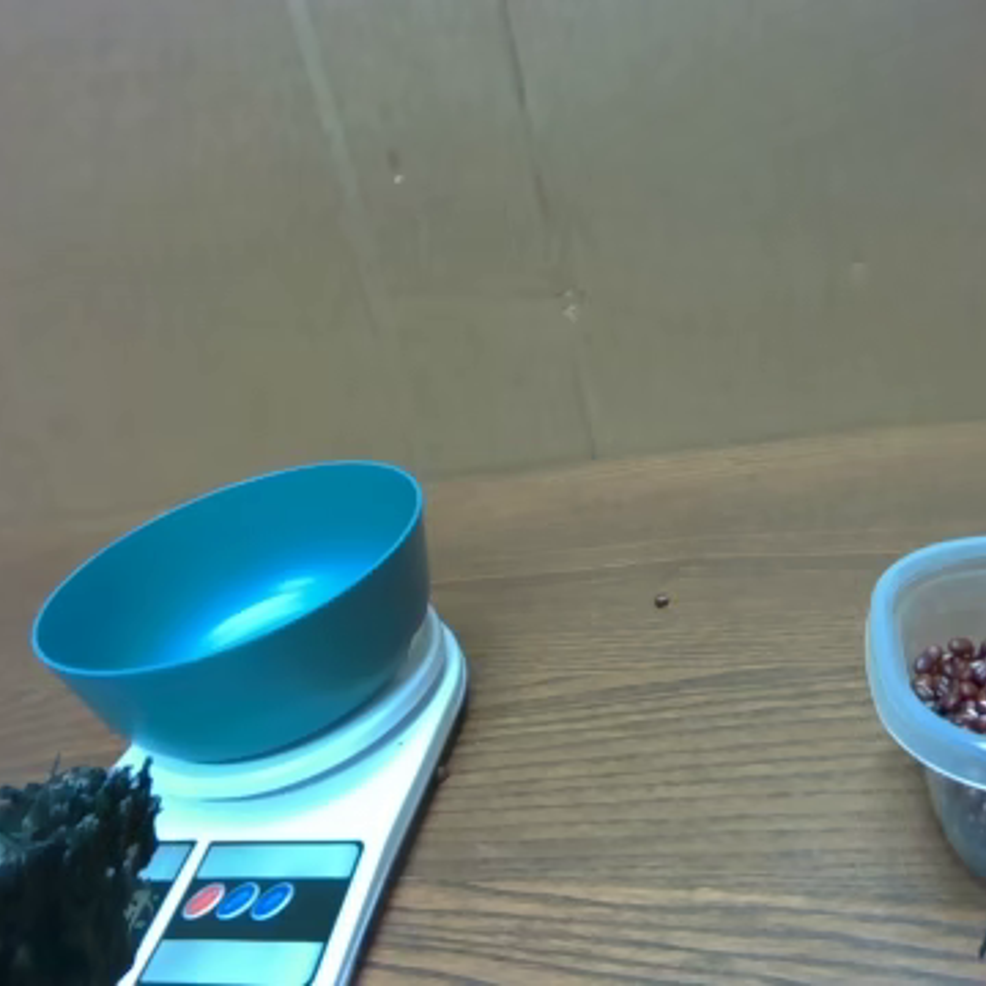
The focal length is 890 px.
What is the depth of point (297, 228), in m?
0.628
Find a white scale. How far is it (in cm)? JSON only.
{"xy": [283, 825], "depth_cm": 34.2}
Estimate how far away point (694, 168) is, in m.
0.556
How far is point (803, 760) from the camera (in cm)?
34.6
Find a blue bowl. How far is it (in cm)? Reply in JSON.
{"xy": [193, 672], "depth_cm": 31.1}
